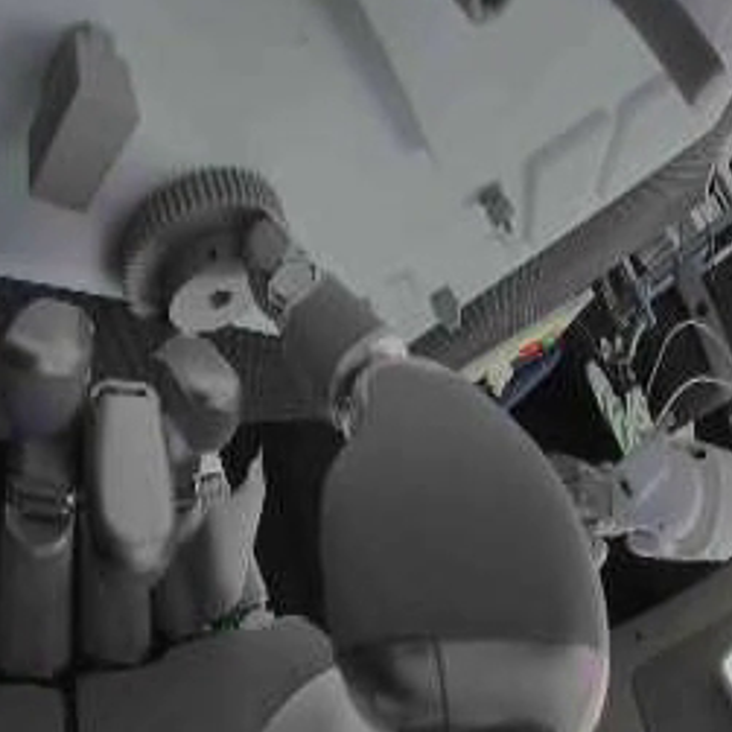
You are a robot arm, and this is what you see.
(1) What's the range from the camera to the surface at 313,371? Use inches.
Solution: The depth is 3.7 inches.
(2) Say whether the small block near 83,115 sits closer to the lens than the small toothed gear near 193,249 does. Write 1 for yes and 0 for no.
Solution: 1
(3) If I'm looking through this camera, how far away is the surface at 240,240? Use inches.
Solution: Somewhere near 4.5 inches.
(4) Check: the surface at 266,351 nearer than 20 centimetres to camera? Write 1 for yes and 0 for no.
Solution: 0
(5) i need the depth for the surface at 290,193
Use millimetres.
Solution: 133 millimetres, roughly.
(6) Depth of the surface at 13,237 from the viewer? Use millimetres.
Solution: I'd estimate 78 millimetres.
